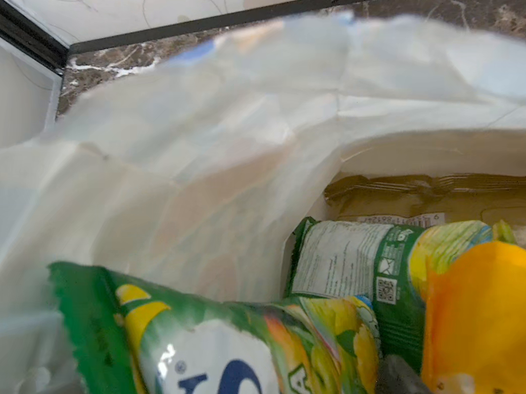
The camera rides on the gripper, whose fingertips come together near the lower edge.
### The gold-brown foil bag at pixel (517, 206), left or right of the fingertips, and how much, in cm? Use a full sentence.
The lateral shift required before the jaws line up with the gold-brown foil bag at pixel (517, 206) is 16.1 centimetres right.

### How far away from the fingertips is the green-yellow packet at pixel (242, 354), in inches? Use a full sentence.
The separation between the fingertips and the green-yellow packet at pixel (242, 354) measures 0.9 inches.

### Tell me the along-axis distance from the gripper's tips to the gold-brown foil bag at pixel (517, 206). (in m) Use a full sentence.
Looking down the gripper's axis, the fingertips are behind the gold-brown foil bag at pixel (517, 206) by 0.119 metres.

